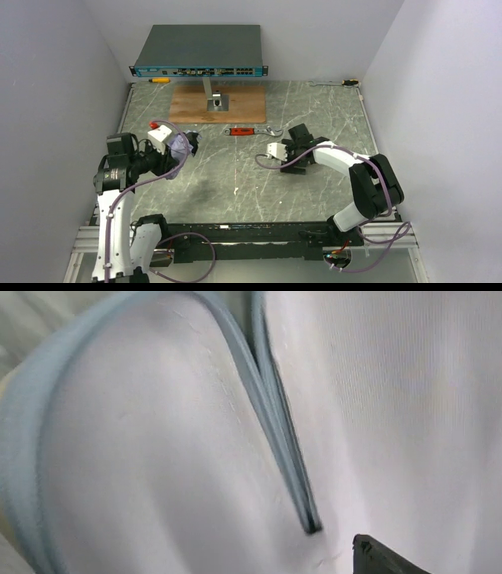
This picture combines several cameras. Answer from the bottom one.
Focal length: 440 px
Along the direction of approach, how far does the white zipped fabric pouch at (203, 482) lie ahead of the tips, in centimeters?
approx. 1.3 cm

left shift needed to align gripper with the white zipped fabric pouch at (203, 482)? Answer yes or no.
yes

